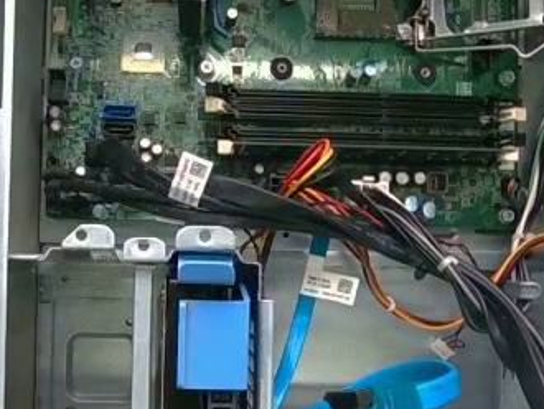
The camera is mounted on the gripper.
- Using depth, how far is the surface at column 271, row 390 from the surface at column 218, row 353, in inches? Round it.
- Around 1 inch.
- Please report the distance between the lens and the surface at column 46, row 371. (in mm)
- The camera is 326 millimeters from the surface at column 46, row 371.
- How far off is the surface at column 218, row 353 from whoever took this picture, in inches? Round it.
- Looks like 7 inches.
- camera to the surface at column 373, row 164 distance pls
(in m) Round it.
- 0.34 meters or so.
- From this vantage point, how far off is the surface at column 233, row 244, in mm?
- Roughly 191 millimeters from the viewpoint.
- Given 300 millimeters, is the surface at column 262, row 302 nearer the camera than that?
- Yes
